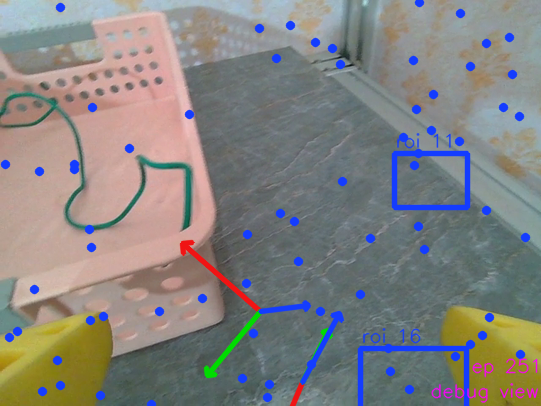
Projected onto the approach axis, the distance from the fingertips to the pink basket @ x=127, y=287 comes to 27 millimetres.
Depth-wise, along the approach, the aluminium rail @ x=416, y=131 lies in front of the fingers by 251 millimetres.
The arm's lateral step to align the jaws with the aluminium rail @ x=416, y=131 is 139 millimetres right.
